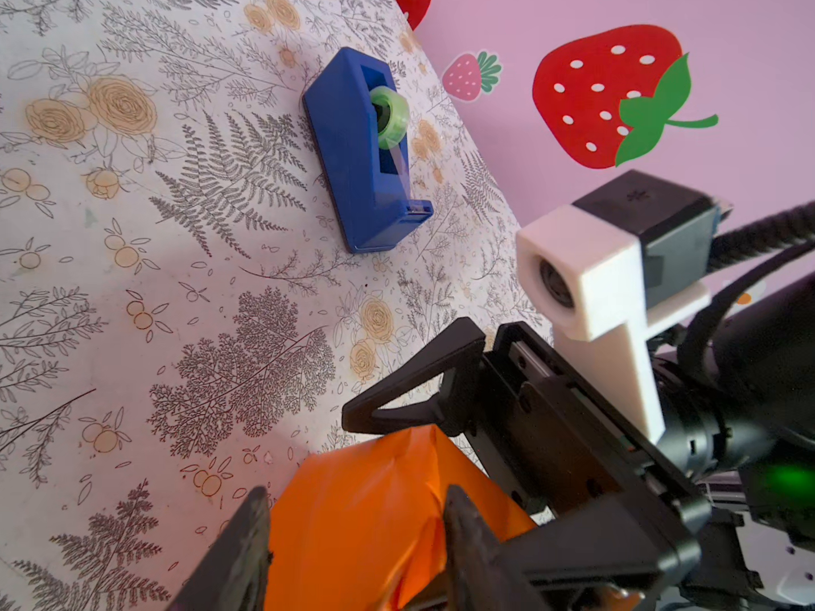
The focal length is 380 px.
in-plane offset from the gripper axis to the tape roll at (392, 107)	right: 0.032 metres; up: 0.070 metres
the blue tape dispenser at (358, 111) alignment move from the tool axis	right: 0.003 metres; up: 0.067 metres
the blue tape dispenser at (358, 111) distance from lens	0.316 metres
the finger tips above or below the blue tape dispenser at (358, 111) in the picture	below
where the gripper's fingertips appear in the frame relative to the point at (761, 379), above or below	below
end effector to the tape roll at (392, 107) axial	0.286 metres
